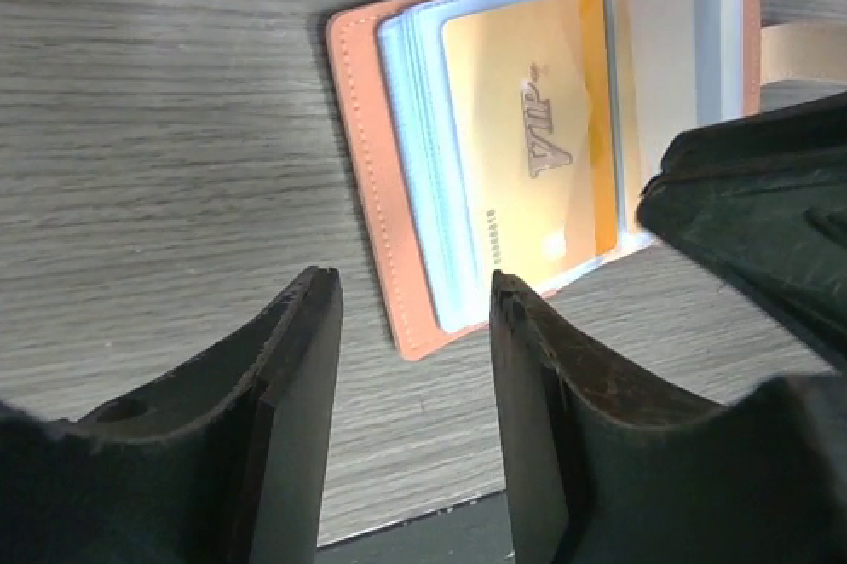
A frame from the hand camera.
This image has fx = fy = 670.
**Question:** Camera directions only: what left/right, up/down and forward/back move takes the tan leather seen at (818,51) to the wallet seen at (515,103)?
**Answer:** 11.8 cm left / 2.7 cm down / 5.2 cm back

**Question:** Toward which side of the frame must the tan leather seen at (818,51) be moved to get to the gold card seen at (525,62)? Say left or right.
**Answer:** left

